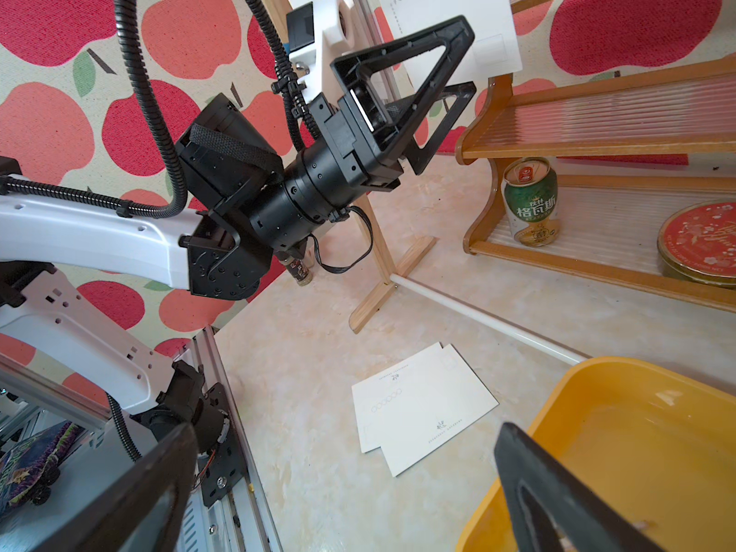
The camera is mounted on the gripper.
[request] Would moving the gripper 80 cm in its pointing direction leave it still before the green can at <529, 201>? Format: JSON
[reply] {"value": false}
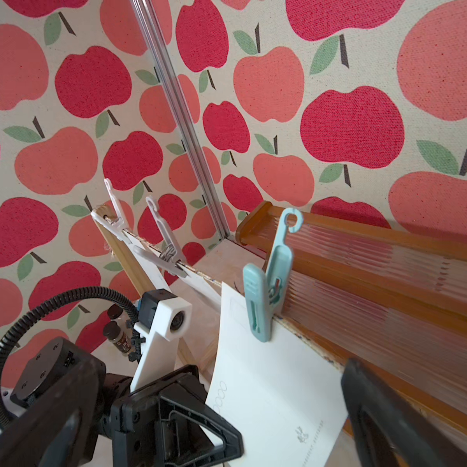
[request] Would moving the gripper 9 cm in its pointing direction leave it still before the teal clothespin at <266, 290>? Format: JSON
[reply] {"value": false}
